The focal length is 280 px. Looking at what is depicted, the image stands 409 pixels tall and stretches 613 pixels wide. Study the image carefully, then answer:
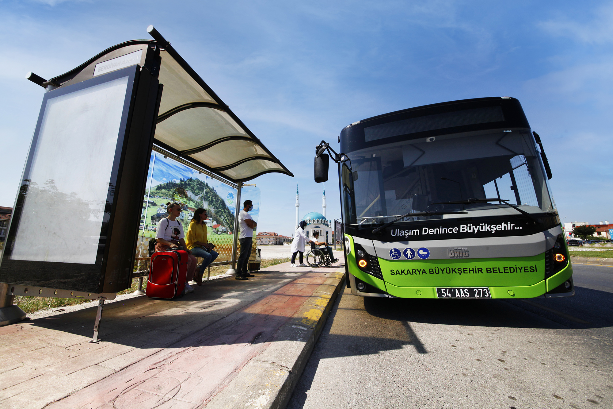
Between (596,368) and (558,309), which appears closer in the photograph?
(596,368)

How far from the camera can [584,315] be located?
12.3 ft

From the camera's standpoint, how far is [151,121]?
2572 millimetres

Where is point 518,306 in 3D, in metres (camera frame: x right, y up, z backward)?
(3.29, -1.58, -4.29)

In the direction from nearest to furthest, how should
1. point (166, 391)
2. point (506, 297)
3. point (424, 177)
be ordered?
point (166, 391) < point (506, 297) < point (424, 177)

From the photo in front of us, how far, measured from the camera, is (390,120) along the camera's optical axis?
4.12 m

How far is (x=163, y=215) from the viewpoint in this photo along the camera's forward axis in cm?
504

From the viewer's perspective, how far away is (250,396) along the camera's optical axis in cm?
149

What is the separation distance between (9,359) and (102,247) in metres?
0.85

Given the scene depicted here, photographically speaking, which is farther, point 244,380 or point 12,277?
point 12,277

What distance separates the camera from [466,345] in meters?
2.67

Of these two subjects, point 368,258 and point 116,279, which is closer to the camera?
point 116,279

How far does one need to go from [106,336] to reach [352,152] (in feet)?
11.8

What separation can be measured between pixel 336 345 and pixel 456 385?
1.08 meters

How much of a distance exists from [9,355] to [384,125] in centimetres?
450

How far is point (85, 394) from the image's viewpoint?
1494 mm

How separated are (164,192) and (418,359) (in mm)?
4919

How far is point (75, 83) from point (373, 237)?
375cm

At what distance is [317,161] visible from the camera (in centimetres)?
433

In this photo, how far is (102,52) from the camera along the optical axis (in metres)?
2.89

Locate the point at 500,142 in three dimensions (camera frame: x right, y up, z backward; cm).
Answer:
(258, 83, -368)

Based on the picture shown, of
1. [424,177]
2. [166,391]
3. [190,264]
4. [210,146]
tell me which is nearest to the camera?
[166,391]

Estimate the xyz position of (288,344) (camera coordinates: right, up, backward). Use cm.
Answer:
(-14, -114, -226)
